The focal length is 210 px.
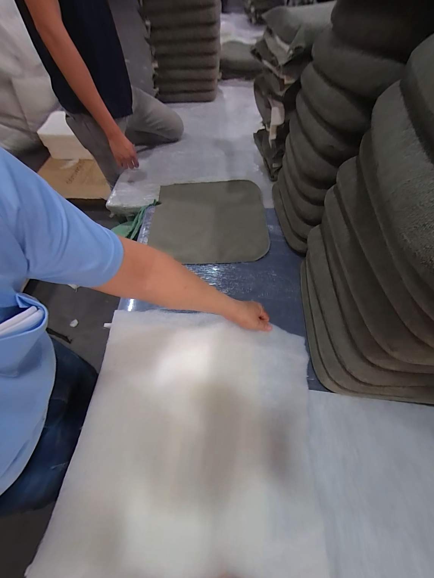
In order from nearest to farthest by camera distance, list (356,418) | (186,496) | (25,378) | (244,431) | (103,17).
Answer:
1. (25,378)
2. (186,496)
3. (244,431)
4. (356,418)
5. (103,17)

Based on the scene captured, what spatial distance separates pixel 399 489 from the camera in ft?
1.490

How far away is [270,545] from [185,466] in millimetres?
185

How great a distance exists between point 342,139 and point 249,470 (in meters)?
0.730

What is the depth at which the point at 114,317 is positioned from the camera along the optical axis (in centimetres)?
59.2

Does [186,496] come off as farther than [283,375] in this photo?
No

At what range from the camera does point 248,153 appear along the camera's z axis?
3.890 feet

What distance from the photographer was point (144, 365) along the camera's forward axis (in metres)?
0.530

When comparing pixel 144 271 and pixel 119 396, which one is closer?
pixel 144 271

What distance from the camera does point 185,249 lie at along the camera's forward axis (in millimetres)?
814

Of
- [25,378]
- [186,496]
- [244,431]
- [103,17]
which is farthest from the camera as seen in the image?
[103,17]

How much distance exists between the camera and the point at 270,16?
31.84 inches

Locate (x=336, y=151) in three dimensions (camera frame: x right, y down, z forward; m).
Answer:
(0.285, -0.331, 0.509)

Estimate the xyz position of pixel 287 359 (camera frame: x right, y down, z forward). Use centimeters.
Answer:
(18.5, 18.5, 55.8)

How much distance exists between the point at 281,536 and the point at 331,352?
1.148ft

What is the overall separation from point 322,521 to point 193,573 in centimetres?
25.4

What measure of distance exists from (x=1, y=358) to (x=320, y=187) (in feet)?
2.413

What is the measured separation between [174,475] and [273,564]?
209 millimetres

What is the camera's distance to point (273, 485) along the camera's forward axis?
0.412 m

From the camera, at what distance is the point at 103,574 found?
1.169ft

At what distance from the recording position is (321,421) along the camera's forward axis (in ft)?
1.709

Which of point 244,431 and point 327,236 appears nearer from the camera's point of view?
point 244,431

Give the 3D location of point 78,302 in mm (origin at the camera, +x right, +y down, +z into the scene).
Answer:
(-932, 88, 1431)
